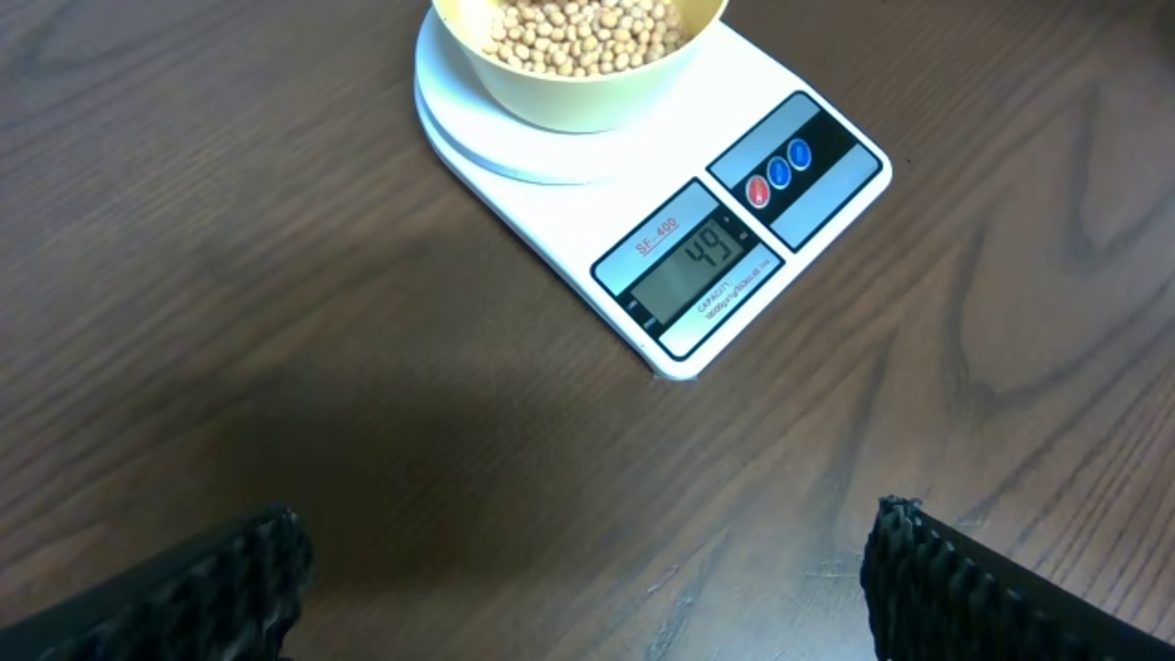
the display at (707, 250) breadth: 19 mm
